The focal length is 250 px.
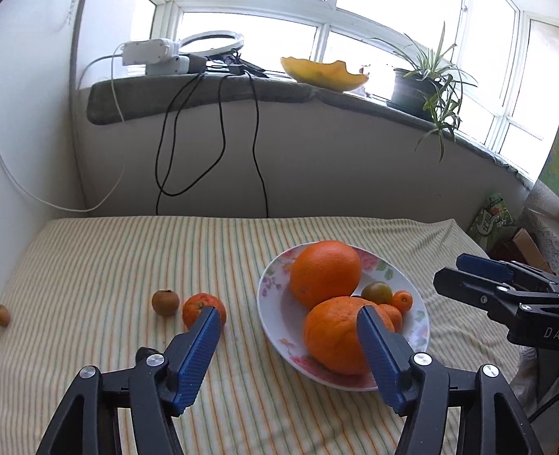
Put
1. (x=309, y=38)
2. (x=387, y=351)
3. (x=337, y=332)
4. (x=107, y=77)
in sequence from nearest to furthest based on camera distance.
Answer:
(x=387, y=351) < (x=337, y=332) < (x=107, y=77) < (x=309, y=38)

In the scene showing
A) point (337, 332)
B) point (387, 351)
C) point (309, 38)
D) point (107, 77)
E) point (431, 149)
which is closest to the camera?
point (387, 351)

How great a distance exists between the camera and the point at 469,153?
1.790 feet

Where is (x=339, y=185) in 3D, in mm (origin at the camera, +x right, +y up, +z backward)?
(133, 95, -539)

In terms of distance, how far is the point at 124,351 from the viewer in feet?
0.57

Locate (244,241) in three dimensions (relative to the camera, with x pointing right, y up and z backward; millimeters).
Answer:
(-46, -18, -325)

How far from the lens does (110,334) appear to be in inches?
7.11

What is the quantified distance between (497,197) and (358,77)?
68.6 cm

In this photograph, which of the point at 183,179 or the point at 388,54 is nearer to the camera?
the point at 183,179

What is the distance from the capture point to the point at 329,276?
0.21 meters

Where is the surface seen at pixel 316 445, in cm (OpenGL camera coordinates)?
(2.7, -16.4, -13.3)

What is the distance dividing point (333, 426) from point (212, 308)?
145mm

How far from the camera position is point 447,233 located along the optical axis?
42.4 cm

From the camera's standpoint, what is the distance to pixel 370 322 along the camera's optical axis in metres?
0.10

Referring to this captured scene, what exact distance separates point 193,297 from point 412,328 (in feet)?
0.71

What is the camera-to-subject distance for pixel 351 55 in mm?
1025

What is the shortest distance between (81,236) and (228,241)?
8.73 inches

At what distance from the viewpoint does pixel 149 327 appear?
200 mm

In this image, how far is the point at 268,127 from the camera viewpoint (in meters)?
0.43

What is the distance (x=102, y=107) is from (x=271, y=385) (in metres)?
0.50

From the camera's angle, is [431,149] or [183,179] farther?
[431,149]

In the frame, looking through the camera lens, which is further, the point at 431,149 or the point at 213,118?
the point at 431,149

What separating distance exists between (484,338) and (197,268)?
386mm
